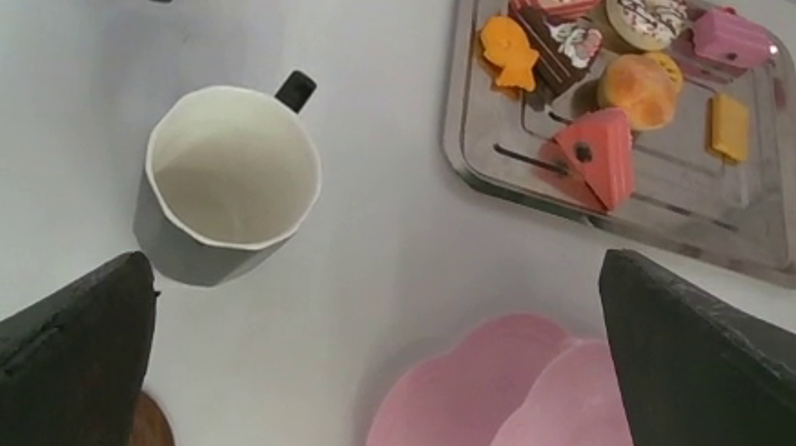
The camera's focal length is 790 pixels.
[request] Setting something down next to the black mug but not between the red wedge and the black mug, which side of the black mug should it go, right or left?
[reply] left
[request] If the red wedge is to end up where the black mug is now, must it go right or left in the camera view?
[reply] left
